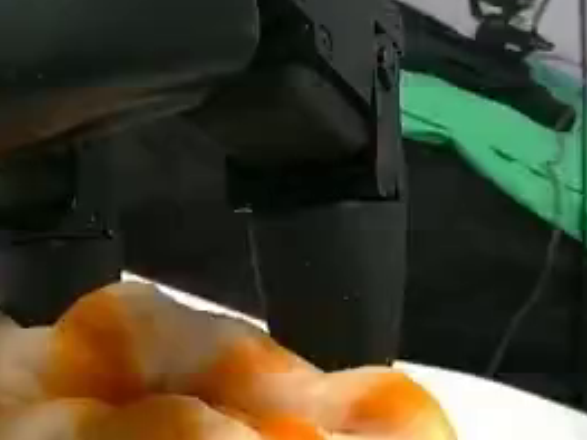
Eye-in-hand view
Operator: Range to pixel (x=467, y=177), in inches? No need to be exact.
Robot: approx. 28 inches
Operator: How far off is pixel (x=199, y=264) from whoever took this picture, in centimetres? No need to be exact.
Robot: approx. 69 centimetres
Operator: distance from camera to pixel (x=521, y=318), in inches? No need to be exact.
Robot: approx. 29 inches
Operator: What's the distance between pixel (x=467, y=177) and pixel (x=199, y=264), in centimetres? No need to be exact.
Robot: approx. 22 centimetres
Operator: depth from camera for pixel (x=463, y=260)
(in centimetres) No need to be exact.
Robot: approx. 72 centimetres
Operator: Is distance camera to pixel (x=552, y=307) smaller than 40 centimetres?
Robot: no
